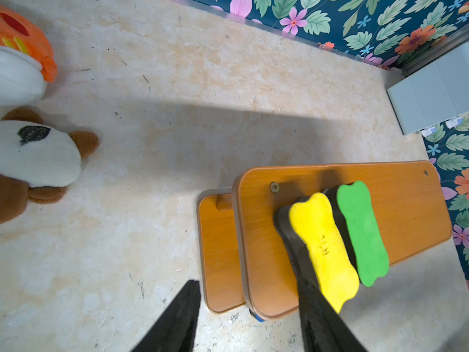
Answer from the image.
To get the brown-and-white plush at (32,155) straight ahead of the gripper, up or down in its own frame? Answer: up
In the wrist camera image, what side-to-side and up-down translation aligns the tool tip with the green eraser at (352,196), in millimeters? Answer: 80 mm to the right / 5 mm up
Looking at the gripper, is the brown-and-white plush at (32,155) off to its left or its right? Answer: left
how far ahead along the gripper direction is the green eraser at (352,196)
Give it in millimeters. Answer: 71 mm
